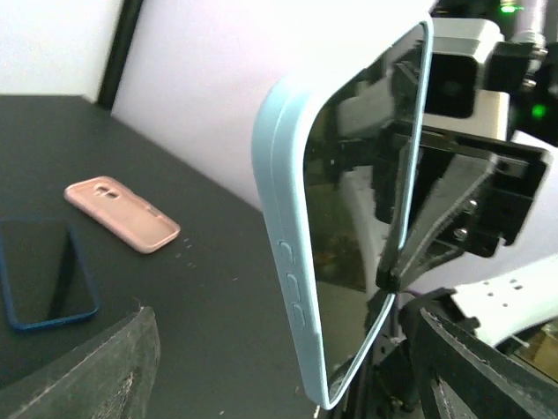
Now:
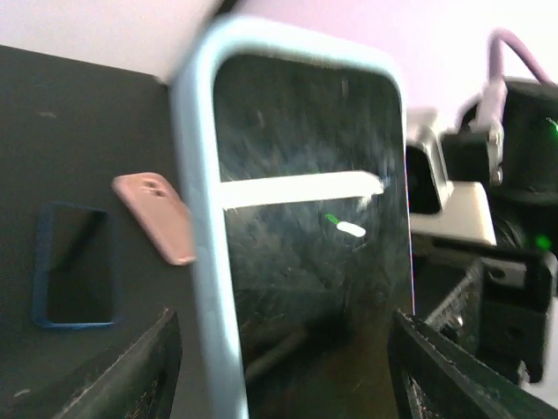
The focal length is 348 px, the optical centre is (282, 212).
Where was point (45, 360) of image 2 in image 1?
[31, 357]
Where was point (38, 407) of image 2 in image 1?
on the gripper
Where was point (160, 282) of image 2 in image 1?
[136, 271]
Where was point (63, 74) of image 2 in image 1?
out of view
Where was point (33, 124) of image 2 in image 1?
out of view
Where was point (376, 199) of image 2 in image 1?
moved
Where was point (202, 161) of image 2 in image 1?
moved
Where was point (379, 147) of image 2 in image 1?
moved
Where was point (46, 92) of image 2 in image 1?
out of view
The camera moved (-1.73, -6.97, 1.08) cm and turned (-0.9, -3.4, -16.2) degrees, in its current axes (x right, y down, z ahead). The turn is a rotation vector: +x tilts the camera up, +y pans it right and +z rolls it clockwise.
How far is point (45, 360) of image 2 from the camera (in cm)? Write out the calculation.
In image 1: (31, 357)
Lens distortion: small
With the camera's turn undone = (31, 357) rotated by (0.9, 3.4, 16.2) degrees = (34, 276)
Disparity in y = 276 − 360 = -84 px
Pixels from centre = 276 − 212 = 64 px
Depth = (focal length × move down − pixels from centre × move ahead) / disparity = (348 × (-6.97) − 64 × 1.08) / (-84) = (-2425.56 − 69.12) / (-84) = -2494.68 / (-84) = 29.7 cm
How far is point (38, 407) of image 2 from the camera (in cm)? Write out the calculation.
In image 1: it moves with the camera, so can't triangulate
Depth ≈ 5.3 cm
